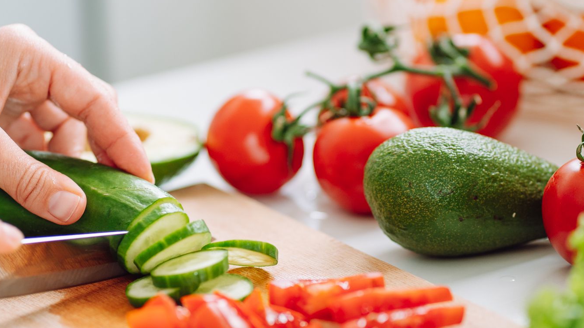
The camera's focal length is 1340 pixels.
Q1. Which is the far one, the tomato slice seen at [402, 323] or the green cucumber seen at [92, 180]? Answer in a sentence.
A1. Between the tomato slice seen at [402, 323] and the green cucumber seen at [92, 180], the one lying at greater depth is the green cucumber.

Q2. How wide is the whole green avocado seen at [456, 192] where the fingers would close on it? A rough figure will do. Answer in a sentence.
A2. The physical width of the whole green avocado seen at [456, 192] comes out to 67 millimetres.

Q3. Depth estimate for the knife, please. A rough figure will do. Answer in a sentence.
A3. The camera is separated from the knife by 682 millimetres.

Q4. What is the true length of the whole green avocado seen at [456, 192], not its size in pixels? A rough figure will do. Answer in a sentence.
A4. Measured end to end, the whole green avocado seen at [456, 192] is approximately 96 millimetres.

Q5. Let me check the distance from the tomato slice seen at [402, 323] to the knife seen at [5, 286]. A rough figure will do. Answer in a sentence.
A5. distance from the tomato slice seen at [402, 323] to the knife seen at [5, 286] is roughly 201 millimetres

